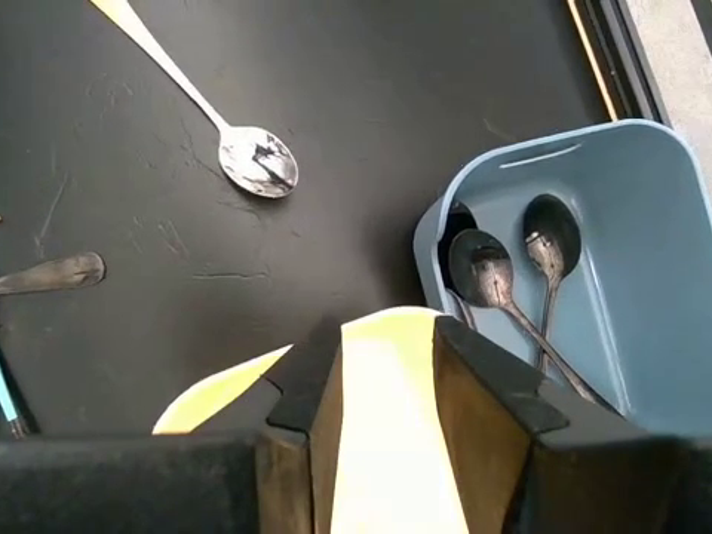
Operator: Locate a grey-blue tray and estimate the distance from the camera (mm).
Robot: (641, 254), 284 mm
